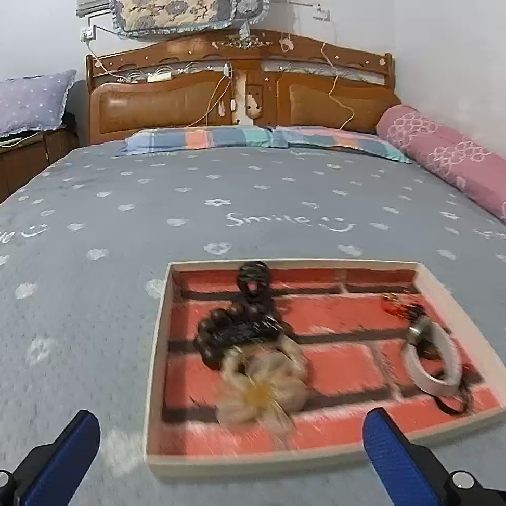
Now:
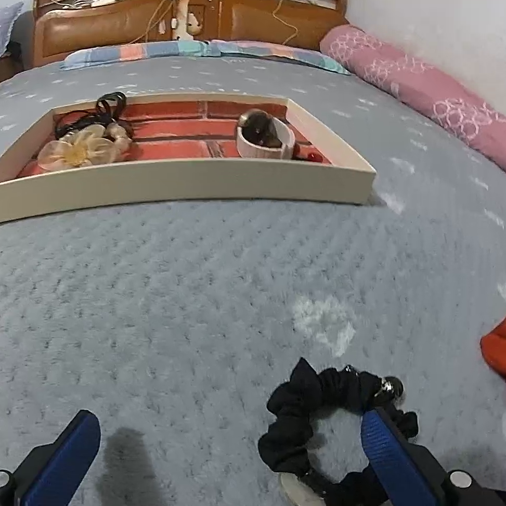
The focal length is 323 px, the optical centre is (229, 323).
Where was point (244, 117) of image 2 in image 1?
[415, 329]
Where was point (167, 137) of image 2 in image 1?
[325, 334]
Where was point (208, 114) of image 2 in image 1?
[346, 283]
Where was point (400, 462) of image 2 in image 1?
on the gripper
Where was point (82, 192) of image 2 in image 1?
[294, 466]
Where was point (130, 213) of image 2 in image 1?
[341, 484]
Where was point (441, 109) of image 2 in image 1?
out of view
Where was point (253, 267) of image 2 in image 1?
out of view
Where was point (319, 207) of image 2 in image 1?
[478, 441]
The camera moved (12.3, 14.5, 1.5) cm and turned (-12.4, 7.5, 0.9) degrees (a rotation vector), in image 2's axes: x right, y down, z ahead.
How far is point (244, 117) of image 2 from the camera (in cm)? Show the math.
Match in image 1: (415, 329)
Lens distortion: too large to triangulate
Depth ≈ 26.7 cm
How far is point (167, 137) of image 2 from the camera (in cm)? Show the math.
Match in image 1: (325, 334)
Lens distortion: too large to triangulate
Depth ≈ 30.7 cm
